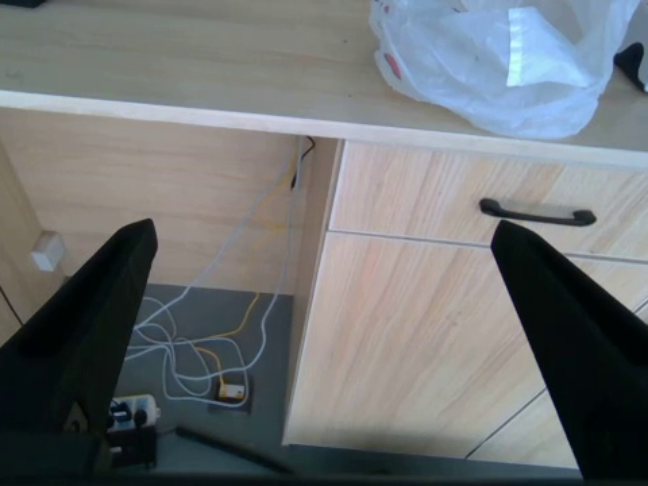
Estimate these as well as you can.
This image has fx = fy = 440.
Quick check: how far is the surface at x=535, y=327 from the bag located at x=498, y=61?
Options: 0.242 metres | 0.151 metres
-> 0.242 metres
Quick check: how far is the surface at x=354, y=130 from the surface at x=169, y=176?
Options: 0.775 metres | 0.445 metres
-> 0.775 metres
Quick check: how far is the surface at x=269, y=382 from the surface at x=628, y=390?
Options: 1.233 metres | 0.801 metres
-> 1.233 metres
